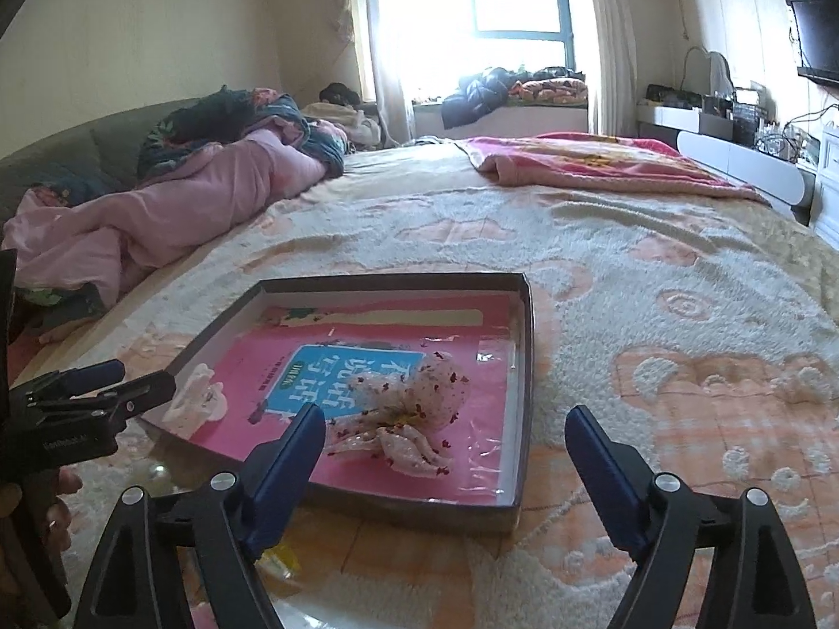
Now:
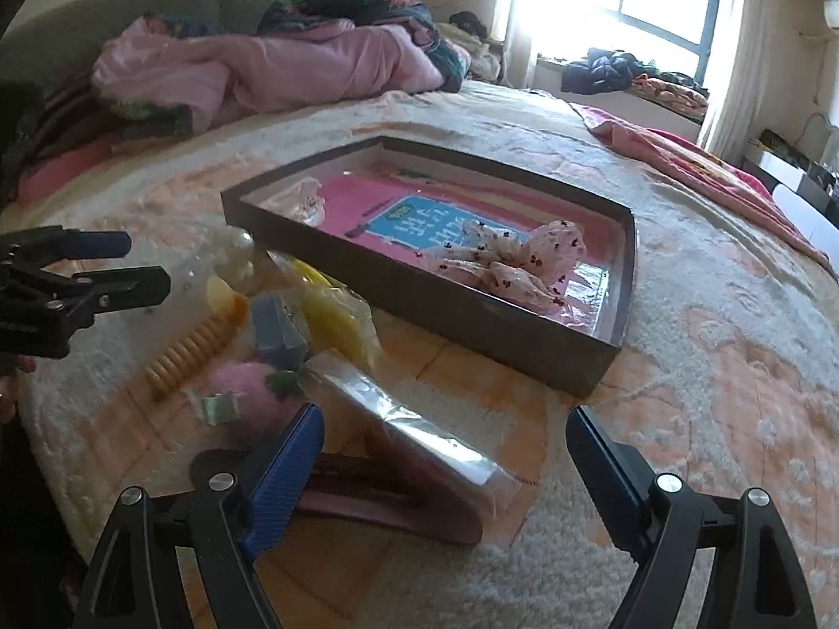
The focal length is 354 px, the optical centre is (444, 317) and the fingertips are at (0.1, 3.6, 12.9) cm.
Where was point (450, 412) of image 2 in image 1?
[377, 597]
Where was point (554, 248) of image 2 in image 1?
[434, 391]
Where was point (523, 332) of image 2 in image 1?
[415, 516]
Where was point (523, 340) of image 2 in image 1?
[424, 518]
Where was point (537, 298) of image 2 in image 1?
[424, 470]
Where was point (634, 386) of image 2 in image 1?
[564, 495]
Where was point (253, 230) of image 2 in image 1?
[164, 452]
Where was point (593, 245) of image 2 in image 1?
[495, 331]
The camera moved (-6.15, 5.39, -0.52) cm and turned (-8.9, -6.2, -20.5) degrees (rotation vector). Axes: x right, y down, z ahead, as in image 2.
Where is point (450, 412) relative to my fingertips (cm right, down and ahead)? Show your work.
Match in image 1: (377, 597)
Lens distortion: too large to triangulate
Estimated depth ≈ 15.7 cm
Right of the camera = (x - centre x) · depth / focal length = (450 - 444) · 15.7 / 354 = 0.3 cm
Down from the camera = (y - centre y) · depth / focal length = (412 - 317) · 15.7 / 354 = 4.2 cm
From the fingertips = (right, down, depth) - fingertips = (0.3, 4.2, 15.7) - (0.1, 3.6, 12.9) = (0.2, 0.6, 2.8) cm
Would closing now pinch that exact spot? no
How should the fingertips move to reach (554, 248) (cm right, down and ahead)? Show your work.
Match in image 1: (434, 391)
Lens distortion: small
Corrected for the turn = (434, 391) rotated by (8.9, 6.2, 20.5) degrees = (456, 335)
Disparity in x = 456 - 554 = -98 px
Pixels from centre = 456 - 444 = 12 px
Depth = (focal length · move right - pixels from centre · move ahead) / disparity = (354 · (-6.15) - 12 · (-0.52)) / (-98) = (-2177.1 - (-6.24)) / (-98) = -2170.86 / (-98) = 22.2 cm
Right of the camera ≈ 7.2 cm
Down from the camera ≈ -4.5 cm
From the fingertips = (right, down, depth) - fingertips = (7.2, -4.5, 22.2) - (0.1, 3.6, 12.9) = (7.1, -8.1, 9.3) cm
Would closing now pinch that exact spot? no
